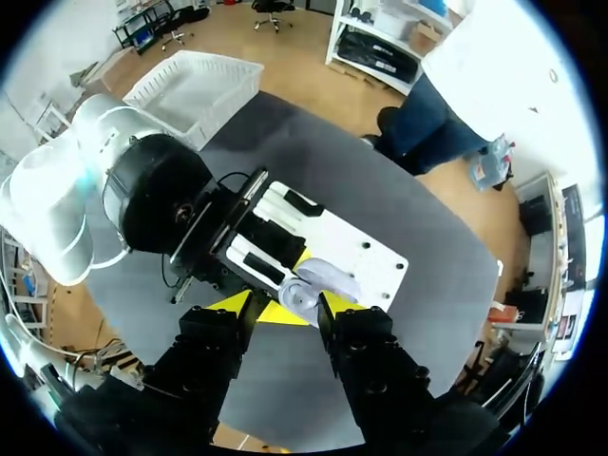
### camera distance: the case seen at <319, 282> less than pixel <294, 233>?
Yep

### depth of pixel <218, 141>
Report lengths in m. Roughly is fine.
Estimated at 0.38 m.

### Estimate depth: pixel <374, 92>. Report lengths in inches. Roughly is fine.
57 in.

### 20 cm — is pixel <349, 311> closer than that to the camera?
Yep

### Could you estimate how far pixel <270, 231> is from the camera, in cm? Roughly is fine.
Pixel <270, 231> sits about 15 cm away.

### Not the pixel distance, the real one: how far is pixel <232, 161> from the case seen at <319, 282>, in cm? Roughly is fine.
~32 cm

